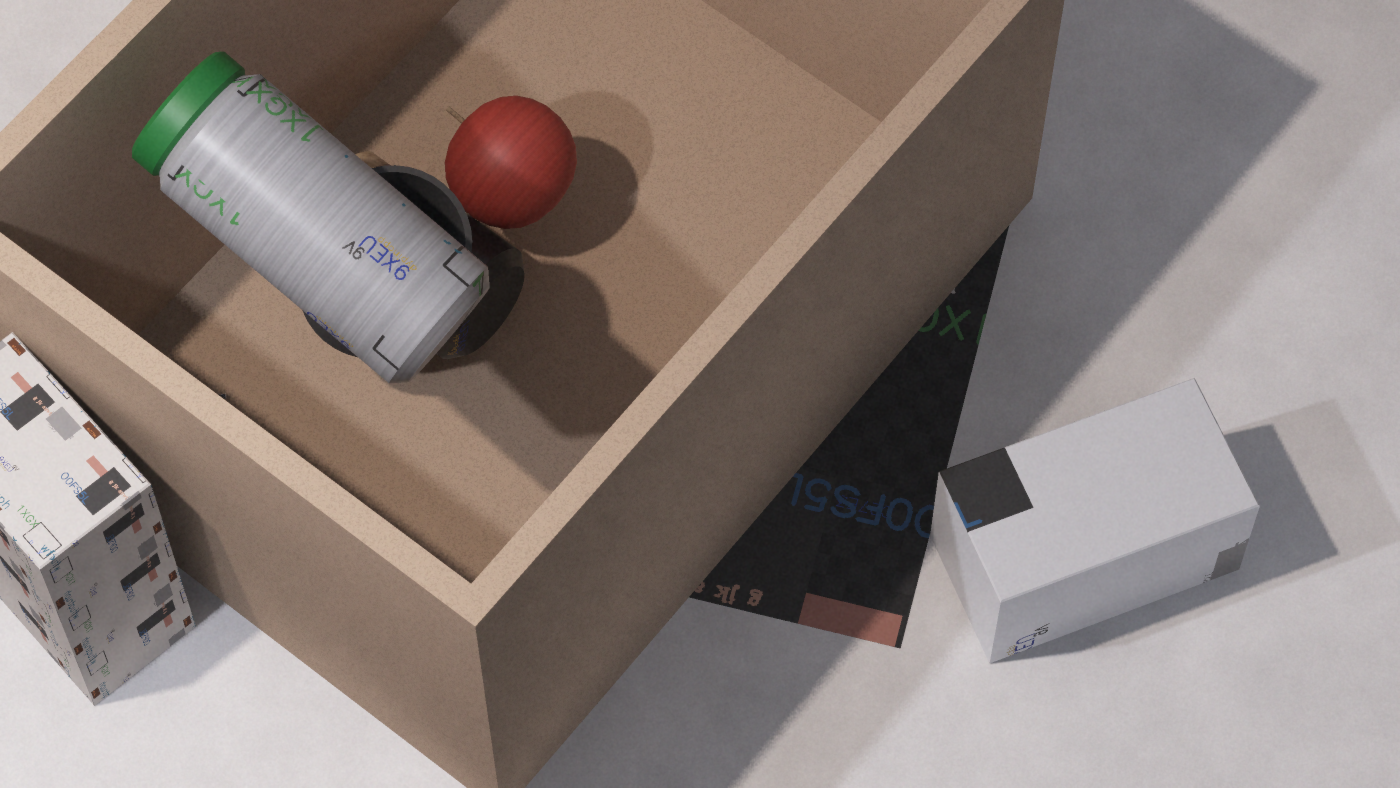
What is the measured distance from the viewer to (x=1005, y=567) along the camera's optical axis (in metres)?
1.661

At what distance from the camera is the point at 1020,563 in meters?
1.662

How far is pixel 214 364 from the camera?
178.3 cm

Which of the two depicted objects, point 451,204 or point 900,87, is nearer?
point 451,204

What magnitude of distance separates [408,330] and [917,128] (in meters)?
0.230

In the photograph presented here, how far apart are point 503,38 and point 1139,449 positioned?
395mm

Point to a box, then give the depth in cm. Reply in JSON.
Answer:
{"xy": [80, 536], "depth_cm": 157.6}

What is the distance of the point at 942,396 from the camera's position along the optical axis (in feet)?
5.835

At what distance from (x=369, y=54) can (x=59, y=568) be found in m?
0.352

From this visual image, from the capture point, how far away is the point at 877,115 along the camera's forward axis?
1.837 meters

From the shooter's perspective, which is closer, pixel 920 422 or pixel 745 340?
pixel 745 340

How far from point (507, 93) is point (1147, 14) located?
1.045ft

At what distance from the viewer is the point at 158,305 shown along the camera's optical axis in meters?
1.789

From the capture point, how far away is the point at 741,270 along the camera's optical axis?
180.4 centimetres

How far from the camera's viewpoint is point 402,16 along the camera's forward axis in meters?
1.825

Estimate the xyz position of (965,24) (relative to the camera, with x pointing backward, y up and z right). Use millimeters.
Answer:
(-1710, 167, 120)

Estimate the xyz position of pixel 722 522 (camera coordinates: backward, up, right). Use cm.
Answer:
(-170.5, -5.8, 1.0)

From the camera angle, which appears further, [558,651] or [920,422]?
[920,422]
